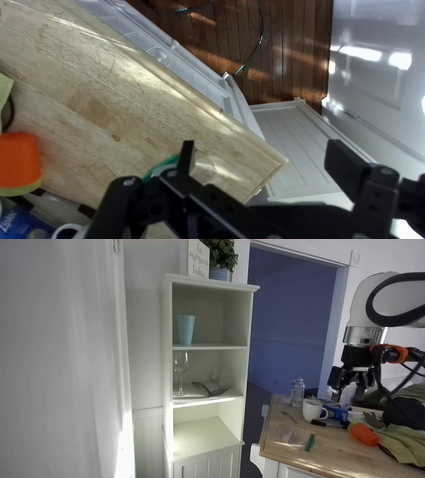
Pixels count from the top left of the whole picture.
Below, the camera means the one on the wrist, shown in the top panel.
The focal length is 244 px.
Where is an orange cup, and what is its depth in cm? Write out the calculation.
Pixel: (18, 161)
Opposite edges: (21, 132), (21, 195)
Size in the image = 195 - 132 = 63 px
Real size ~ 11.6 cm
Distance = focal length * real size / size in the image = 244 * 11.6 / 63 = 44.9 cm
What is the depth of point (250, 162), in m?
0.52
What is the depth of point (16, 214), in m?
0.53
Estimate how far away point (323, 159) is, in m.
0.85
